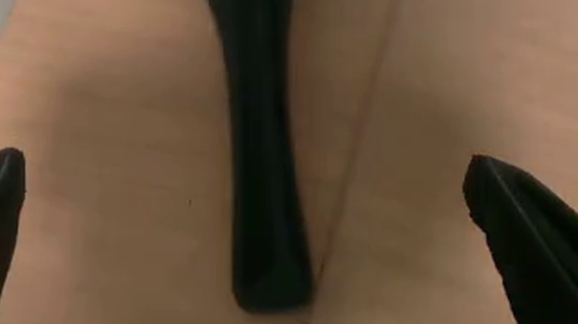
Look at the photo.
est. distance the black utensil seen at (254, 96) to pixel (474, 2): 7.1cm.
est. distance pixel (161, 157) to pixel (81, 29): 4.7cm.
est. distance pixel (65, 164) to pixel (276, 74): 6.4cm.
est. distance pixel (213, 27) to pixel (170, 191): 5.1cm.
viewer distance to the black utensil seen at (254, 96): 16.2cm.
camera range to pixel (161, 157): 16.2cm.
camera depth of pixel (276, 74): 16.4cm.
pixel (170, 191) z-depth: 16.0cm.
